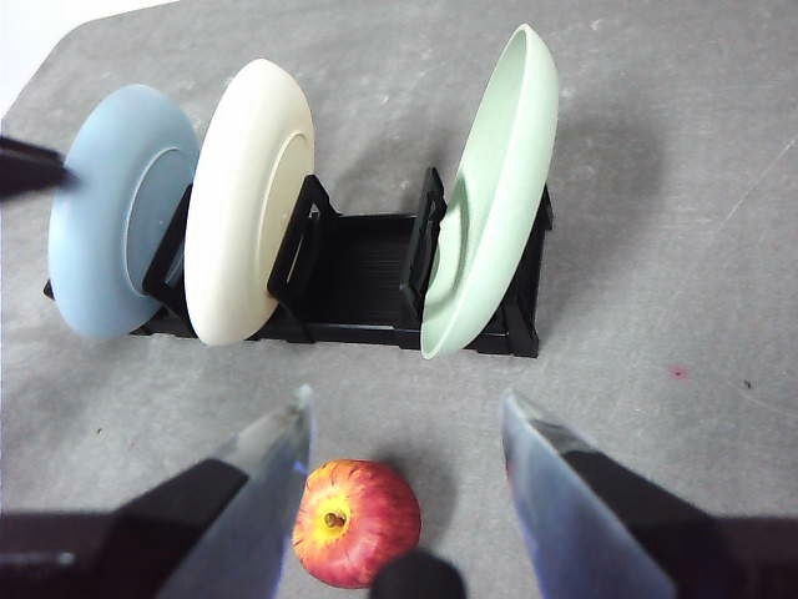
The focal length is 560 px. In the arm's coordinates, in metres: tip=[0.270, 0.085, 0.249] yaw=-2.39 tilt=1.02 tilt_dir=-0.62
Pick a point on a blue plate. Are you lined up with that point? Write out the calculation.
Blue plate: at (134, 152)
Spot straight below the gripper: (529, 575)
Error right in the picture ≈ -0.213 m
Error up in the picture ≈ 0.240 m
Picture right, in the arm's axes = (cos(yaw), sin(yaw)) = (cos(-2.39), sin(-2.39)) = (-0.731, -0.683)
Picture up, in the arm's axes = (-sin(yaw), cos(yaw)) = (0.683, -0.731)
Move = error right × picture right + error up × picture up = -0.213 × (-0.731, -0.683) + 0.240 × (0.683, -0.731) = (0.320, -0.030) m
Goal = tip + move = (0.270, 0.085) + (0.320, -0.030) = (0.590, 0.055) m
Length of the move = √(0.320² + (-0.030)²) = 0.321 m
Lined up (within 0.02 m)? 0.321 ≥ 0.02, so no
